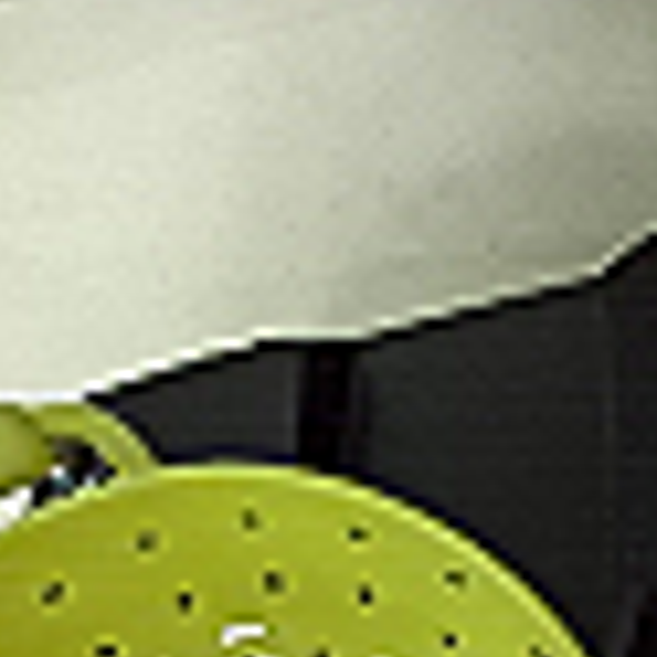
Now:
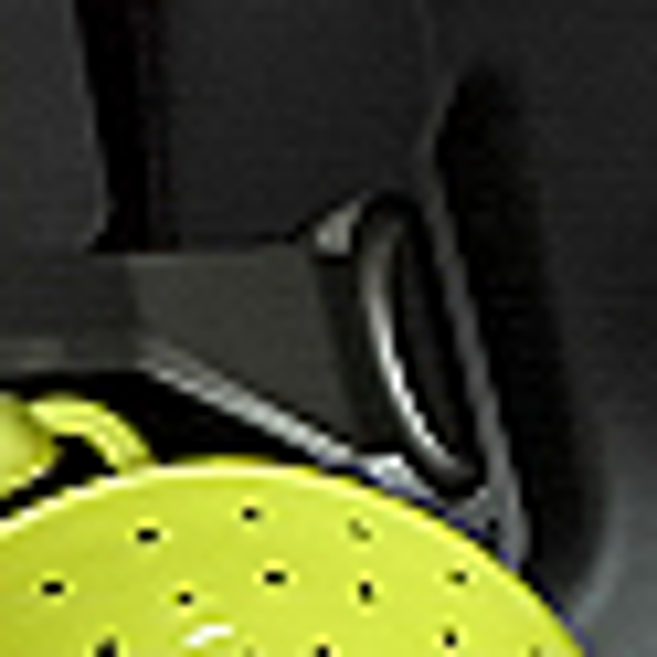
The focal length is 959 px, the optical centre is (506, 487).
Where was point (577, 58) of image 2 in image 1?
out of view
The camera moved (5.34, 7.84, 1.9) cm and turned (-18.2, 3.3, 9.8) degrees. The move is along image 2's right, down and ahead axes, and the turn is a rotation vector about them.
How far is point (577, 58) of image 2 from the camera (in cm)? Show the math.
Same point in image 1: out of view, so can't triangulate
Depth ≈ 38.3 cm
